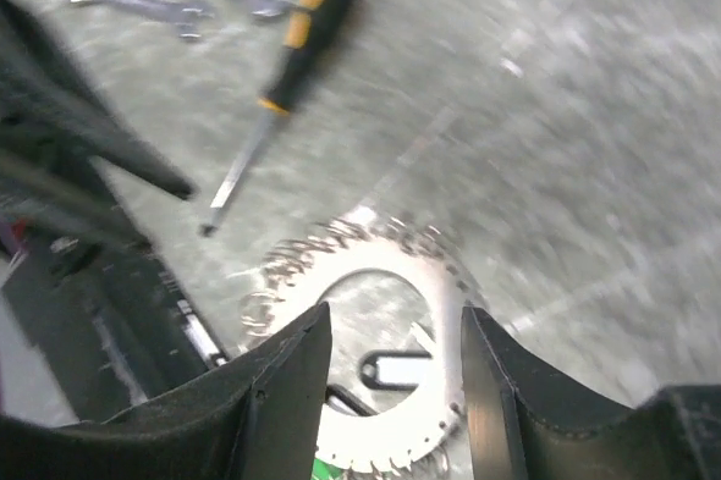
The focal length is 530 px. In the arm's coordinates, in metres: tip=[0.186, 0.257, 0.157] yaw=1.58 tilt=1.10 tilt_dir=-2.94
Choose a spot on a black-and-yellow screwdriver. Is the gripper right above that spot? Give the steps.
Black-and-yellow screwdriver: pixel (325, 3)
Going straight down, the gripper lands at: (505, 336)
Gap right in the picture ≈ -0.103 m
Gap up in the picture ≈ 0.210 m
Picture right, in the arm's axes = (cos(yaw), sin(yaw)) = (cos(1.58), sin(1.58)) = (-0.009, 1.000)
Picture up, in the arm's axes = (-sin(yaw), cos(yaw)) = (-1.000, -0.009)
Move = gap right · picture right + gap up · picture up = -0.103 · (-0.009, 1.000) + 0.210 · (-1.000, -0.009) = (-0.209, -0.105) m
Goal = tip + move = (0.186, 0.257) + (-0.209, -0.105) = (-0.023, 0.152) m
Length of the move = √((-0.209)² + (-0.105)²) = 0.234 m
Lined up (within 0.02 m)? 0.234 ≥ 0.02, so no
